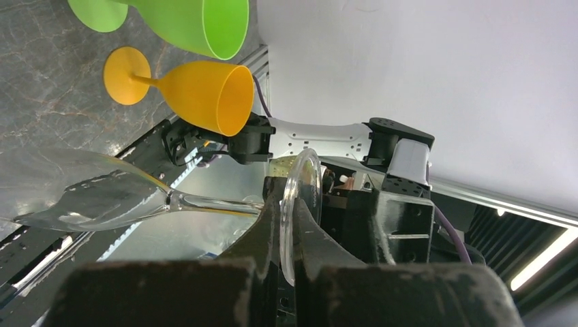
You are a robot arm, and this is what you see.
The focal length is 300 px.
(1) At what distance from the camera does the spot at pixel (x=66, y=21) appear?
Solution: 30 cm.
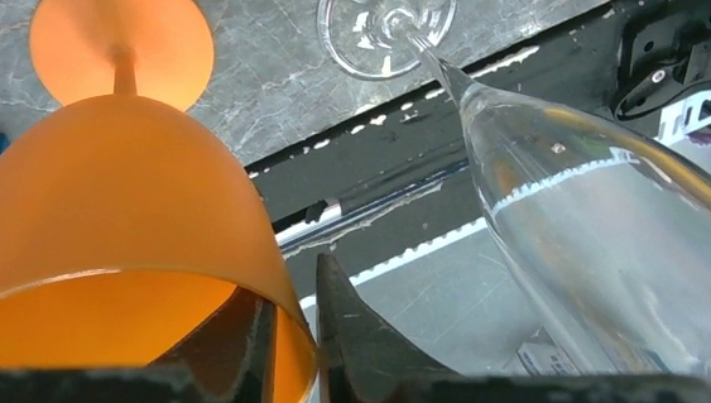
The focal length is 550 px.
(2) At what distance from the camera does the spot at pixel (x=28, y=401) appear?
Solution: 3 cm.
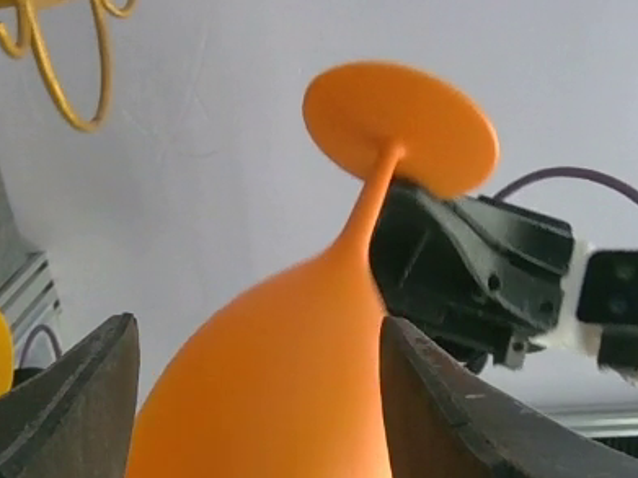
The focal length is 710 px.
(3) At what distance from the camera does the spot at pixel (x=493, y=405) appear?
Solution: 9 cm.
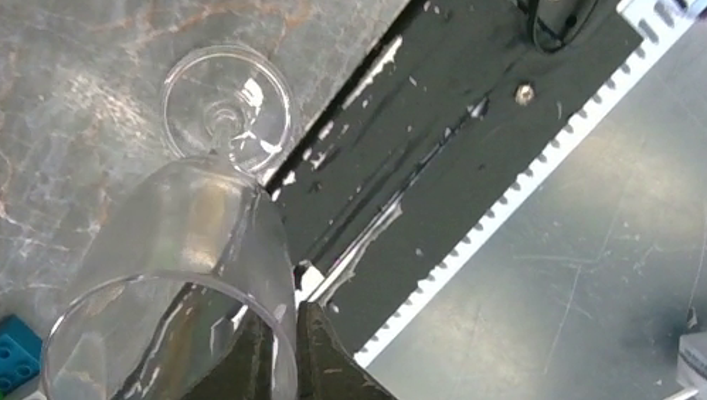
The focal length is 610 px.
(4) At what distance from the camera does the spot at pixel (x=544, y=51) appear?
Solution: 34 cm.
